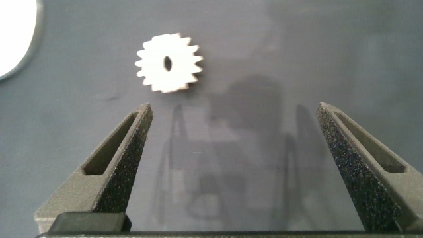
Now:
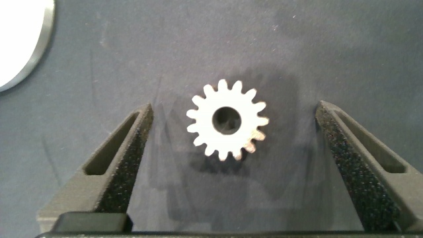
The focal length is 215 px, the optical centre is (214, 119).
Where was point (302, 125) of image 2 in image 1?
[233, 64]
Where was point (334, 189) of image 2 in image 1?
[264, 108]
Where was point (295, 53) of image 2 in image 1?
[218, 11]
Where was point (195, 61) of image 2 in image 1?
[150, 29]
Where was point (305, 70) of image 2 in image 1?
[227, 23]
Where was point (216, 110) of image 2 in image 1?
[163, 56]
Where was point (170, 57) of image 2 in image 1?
[131, 30]
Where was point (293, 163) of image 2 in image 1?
[232, 94]
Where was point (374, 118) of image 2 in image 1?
[282, 50]
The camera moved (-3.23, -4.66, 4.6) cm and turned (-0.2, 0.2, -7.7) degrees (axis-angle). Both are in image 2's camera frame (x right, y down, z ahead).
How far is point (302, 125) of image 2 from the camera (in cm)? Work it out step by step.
Match in image 1: (233, 64)
Lens distortion: small
With the camera's turn undone = (233, 64) rotated by (0.2, -0.2, 7.7) degrees = (240, 66)
Parallax in x = 240 - 302 = -62 px
Pixels from centre = 240 - 214 = 26 px
Depth = (focal length × move right - pixels from centre × move ahead) / parallax = (215 × (-3.23) - 26 × 4.6) / (-62) = (-694.45 - 119.6) / (-62) = -814.05 / (-62) = 13.1 cm
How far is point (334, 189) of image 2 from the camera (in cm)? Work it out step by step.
Match in image 1: (264, 108)
Lens distortion: small
With the camera's turn undone = (264, 108) rotated by (0.2, -0.2, 7.7) degrees = (264, 114)
Parallax in y = 114 - 189 = -75 px
Pixels from centre = 114 - 119 = -5 px
Depth = (focal length × move down - pixels from centre × move ahead) / parallax = (215 × (-4.66) - (-5) × 4.6) / (-75) = (-1001.9 - (-23)) / (-75) = -978.9 / (-75) = 13.1 cm
